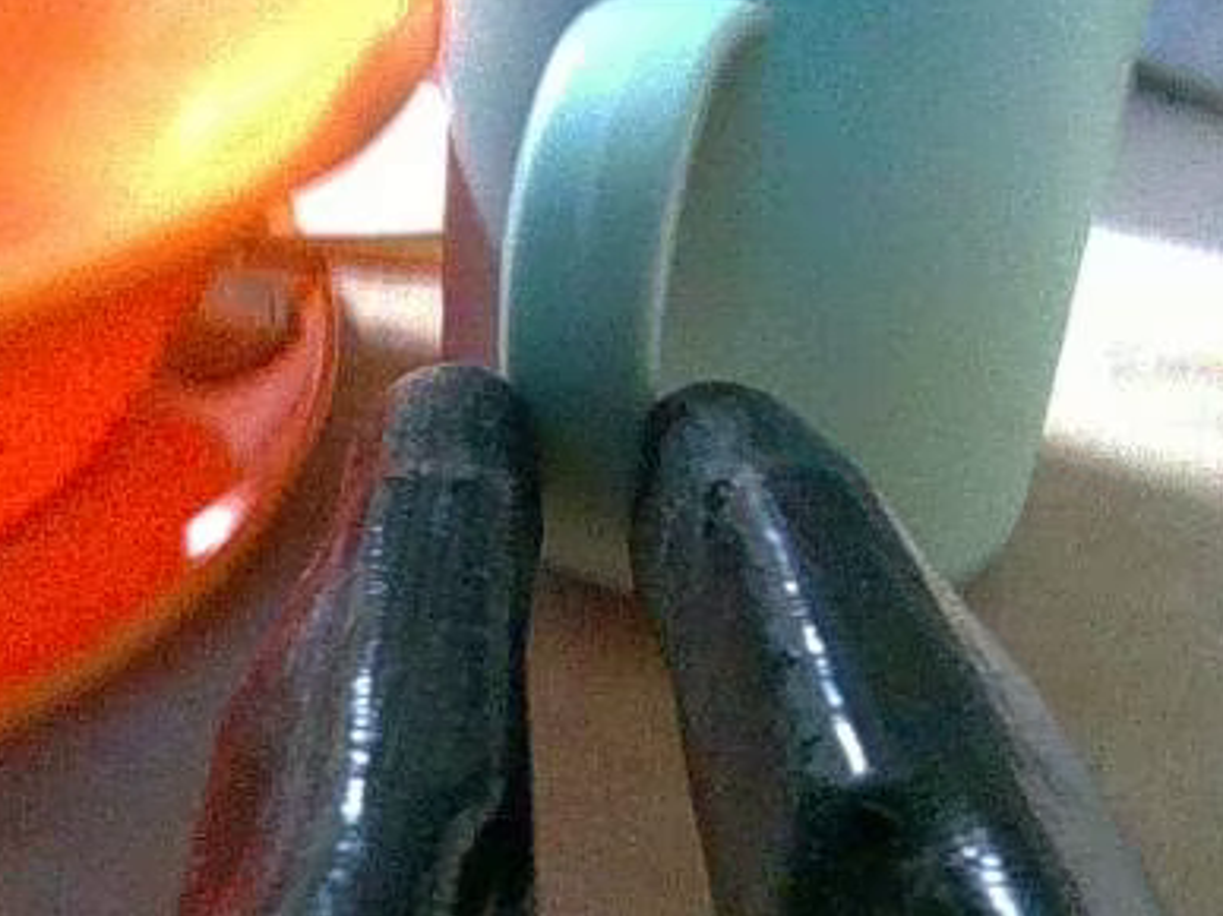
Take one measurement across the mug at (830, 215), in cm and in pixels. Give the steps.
Actual size ≈ 6.9 cm
Edge pixels: (450, 209), (1088, 220)
Apparent size = √((1088 - 450)² + (220 - 209)²) = 638 px
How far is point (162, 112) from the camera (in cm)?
20.4
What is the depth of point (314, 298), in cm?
20.0
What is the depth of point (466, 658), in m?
0.064
